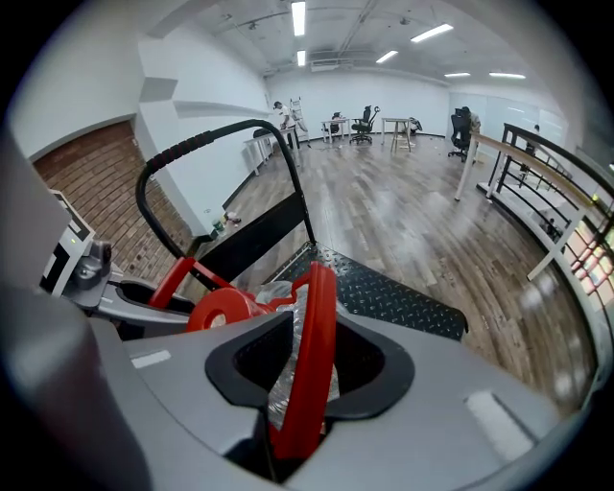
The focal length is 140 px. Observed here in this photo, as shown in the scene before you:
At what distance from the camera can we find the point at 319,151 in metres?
3.436

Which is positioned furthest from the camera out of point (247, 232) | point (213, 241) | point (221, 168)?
point (221, 168)

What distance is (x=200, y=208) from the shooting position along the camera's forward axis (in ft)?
3.933

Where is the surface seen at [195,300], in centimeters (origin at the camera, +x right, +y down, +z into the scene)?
(-84.6, 42.9, 87.7)

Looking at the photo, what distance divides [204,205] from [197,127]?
1.118 m

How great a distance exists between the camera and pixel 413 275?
0.741 meters

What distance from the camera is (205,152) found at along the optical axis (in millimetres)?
1446

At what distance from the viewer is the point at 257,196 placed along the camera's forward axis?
195.8 centimetres

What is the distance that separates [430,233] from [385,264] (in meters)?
0.514

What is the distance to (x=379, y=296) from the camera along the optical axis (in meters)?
0.551

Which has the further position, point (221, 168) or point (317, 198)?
point (221, 168)

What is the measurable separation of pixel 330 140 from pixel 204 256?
5.174m

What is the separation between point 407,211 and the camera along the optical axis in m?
1.154

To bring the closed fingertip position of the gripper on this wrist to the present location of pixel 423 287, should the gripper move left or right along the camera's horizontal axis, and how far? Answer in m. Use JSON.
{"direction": "right", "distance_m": 0.658}

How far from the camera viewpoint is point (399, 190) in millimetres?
1428

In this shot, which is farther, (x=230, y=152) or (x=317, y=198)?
(x=230, y=152)

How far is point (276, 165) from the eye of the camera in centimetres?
308.6

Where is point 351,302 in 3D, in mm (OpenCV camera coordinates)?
(178, 246, 562)

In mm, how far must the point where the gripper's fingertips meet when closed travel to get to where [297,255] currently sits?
677

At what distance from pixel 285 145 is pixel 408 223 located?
1087 millimetres

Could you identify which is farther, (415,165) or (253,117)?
(253,117)

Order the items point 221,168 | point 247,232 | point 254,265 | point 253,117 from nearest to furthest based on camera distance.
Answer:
1. point 247,232
2. point 254,265
3. point 221,168
4. point 253,117

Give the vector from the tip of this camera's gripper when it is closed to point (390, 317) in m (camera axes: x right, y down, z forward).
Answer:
(0.325, 0.236, 0.374)

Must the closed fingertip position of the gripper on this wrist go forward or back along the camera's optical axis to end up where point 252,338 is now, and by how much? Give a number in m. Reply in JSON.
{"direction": "back", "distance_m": 0.045}

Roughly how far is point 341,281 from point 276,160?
3.825 metres

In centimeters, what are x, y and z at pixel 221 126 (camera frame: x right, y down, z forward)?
(-138.5, -185.8, 170.9)

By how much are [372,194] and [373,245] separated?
762 mm
